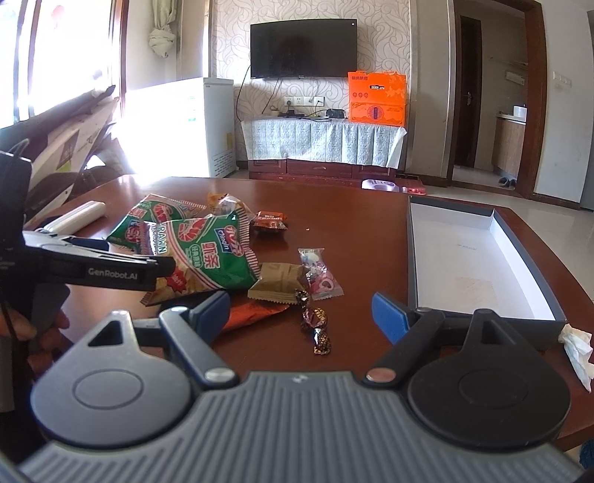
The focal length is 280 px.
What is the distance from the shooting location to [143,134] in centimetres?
204.3

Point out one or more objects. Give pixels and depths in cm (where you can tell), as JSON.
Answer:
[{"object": "brown packet", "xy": [278, 282], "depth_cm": 28.6}, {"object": "pink-and-clear sweet", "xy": [319, 275]}]

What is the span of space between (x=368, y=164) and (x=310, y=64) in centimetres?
101.1

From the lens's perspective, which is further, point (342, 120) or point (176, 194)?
point (342, 120)

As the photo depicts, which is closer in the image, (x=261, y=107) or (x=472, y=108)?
(x=261, y=107)

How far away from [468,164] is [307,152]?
2534 mm

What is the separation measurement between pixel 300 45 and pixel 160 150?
59.23 inches

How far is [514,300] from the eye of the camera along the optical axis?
10.40 inches

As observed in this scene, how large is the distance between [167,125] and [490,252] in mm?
2314

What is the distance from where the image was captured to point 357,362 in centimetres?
21.9

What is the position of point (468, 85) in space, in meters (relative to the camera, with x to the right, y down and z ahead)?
(2.178, -1.916, 2.751)

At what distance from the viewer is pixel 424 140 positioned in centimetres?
214.2

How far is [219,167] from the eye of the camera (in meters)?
2.236

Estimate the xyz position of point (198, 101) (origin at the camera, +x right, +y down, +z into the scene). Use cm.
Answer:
(-79.1, -98.6, 181.6)

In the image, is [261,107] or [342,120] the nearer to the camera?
[342,120]

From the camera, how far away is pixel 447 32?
1.634 metres

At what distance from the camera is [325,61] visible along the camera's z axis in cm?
199.9

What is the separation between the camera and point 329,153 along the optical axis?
202.1 centimetres
